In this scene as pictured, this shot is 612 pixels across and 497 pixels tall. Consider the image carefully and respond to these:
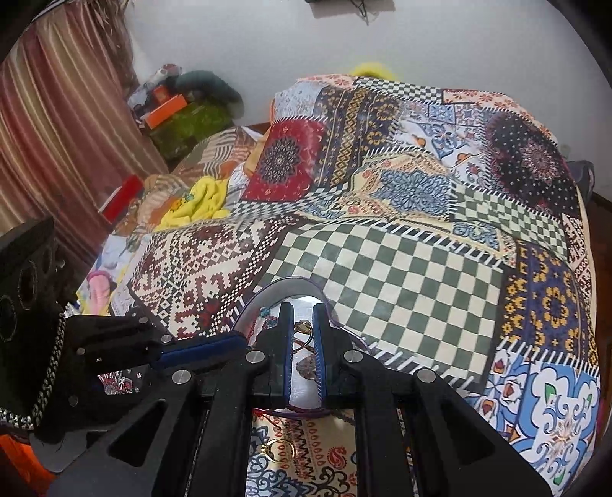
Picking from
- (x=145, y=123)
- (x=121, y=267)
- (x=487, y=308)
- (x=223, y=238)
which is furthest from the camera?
(x=145, y=123)

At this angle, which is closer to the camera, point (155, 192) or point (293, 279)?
point (293, 279)

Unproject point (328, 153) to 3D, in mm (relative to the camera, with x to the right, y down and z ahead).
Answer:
(59, -199, 441)

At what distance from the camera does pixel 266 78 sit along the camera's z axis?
1170mm

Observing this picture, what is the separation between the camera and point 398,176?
12.32 inches

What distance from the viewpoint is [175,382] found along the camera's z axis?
0.061 metres

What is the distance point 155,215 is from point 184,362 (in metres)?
0.758

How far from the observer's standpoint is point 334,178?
0.425 meters

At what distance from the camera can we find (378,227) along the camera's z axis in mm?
203

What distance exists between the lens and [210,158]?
0.923m

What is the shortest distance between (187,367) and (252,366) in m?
0.062

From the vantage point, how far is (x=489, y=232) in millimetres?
171

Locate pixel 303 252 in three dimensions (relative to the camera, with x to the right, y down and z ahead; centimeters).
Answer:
(0.5, 0.0, 20.7)

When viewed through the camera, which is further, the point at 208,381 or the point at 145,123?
the point at 145,123

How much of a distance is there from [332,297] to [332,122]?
401mm

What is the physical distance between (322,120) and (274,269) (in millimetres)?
384

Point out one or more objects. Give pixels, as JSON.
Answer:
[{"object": "gold-toned ring", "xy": [302, 326]}]

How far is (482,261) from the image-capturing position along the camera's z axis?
155 millimetres
